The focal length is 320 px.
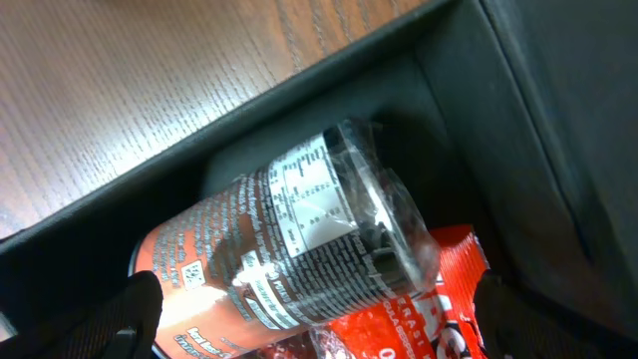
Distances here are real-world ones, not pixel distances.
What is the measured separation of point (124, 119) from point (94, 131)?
0.021 meters

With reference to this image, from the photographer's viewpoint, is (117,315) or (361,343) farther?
(361,343)

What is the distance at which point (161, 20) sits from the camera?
16.4cm

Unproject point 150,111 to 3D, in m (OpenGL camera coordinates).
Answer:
(-0.090, 0.036, -0.175)

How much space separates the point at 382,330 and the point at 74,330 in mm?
119

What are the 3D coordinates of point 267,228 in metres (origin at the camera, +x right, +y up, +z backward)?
(-0.015, -0.016, -0.103)

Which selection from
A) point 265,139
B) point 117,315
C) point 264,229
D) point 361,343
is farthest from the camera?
point 265,139

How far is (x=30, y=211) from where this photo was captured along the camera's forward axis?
0.660 ft

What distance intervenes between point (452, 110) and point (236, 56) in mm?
106

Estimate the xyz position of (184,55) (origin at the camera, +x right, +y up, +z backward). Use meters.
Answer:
(-0.068, 0.063, -0.166)

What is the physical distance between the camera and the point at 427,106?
153mm

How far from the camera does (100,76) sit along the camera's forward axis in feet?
0.575

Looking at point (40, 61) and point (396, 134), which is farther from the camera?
point (40, 61)

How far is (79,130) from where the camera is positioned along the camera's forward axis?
184 millimetres

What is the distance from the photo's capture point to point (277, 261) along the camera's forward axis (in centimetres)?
10.2

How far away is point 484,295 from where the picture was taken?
0.089 metres

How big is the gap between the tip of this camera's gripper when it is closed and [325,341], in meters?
0.072

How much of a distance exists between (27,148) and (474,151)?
0.807 ft

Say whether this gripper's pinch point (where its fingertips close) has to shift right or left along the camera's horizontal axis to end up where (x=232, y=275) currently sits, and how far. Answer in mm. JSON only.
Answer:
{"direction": "left", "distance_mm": 27}

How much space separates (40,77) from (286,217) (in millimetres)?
180

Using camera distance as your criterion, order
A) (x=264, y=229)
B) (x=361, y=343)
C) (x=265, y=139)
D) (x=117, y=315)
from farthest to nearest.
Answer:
(x=265, y=139) > (x=361, y=343) > (x=264, y=229) > (x=117, y=315)

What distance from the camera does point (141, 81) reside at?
0.566 feet

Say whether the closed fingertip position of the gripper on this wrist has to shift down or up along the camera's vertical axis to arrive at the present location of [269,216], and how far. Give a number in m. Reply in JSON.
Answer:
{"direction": "up", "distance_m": 0.022}

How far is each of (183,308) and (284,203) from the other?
5.3cm

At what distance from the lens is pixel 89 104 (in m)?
0.180

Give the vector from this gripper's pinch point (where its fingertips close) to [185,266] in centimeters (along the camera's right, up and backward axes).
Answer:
(-4.5, 0.4, -1.7)

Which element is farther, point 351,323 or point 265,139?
point 265,139
